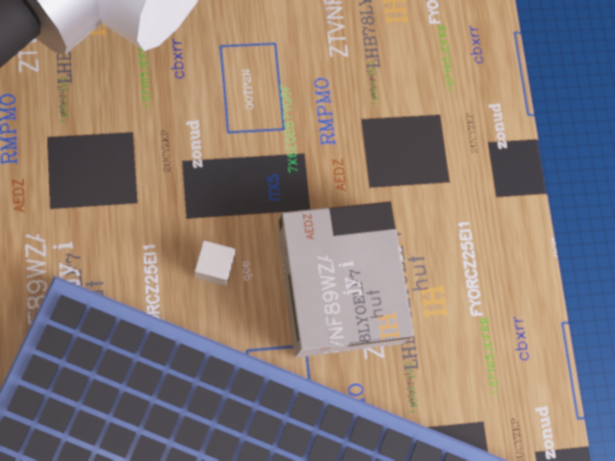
- the block @ (214,263) observed depth: 0.597 meters.
- distance from camera to the box @ (343,279): 0.587 meters.
- the point at (227,337) camera distance: 0.607 meters.
- camera-to-point at (310,151) distance: 0.642 meters.
- dist the block @ (214,263) to the point at (418,77): 0.191 meters.
- the point at (152,355) distance from lens: 0.582 meters.
- distance to the point at (418,77) minus distance to the point at (2,420): 0.100 meters.
- camera range to the point at (93,368): 0.579 meters.
